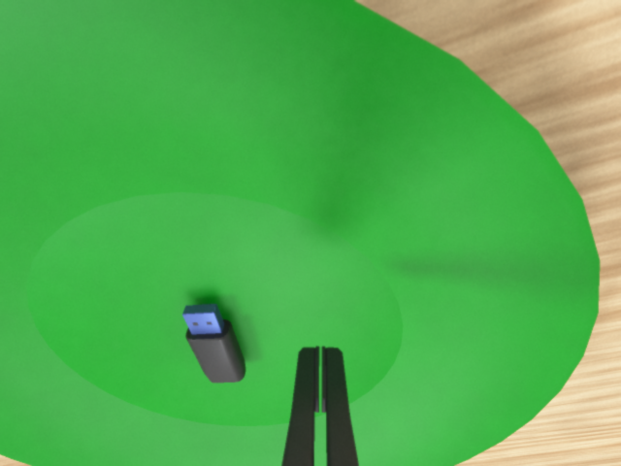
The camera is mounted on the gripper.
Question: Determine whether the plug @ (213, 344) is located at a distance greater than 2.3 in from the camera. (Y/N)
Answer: Y

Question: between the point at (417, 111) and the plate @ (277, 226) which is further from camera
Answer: plate @ (277, 226)

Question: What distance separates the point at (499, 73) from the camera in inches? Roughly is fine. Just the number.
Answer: 3

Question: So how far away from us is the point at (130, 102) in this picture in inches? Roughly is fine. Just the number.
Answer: 3

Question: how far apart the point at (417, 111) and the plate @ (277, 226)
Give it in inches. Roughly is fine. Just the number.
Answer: 2

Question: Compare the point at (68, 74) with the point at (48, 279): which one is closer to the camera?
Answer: point at (68, 74)

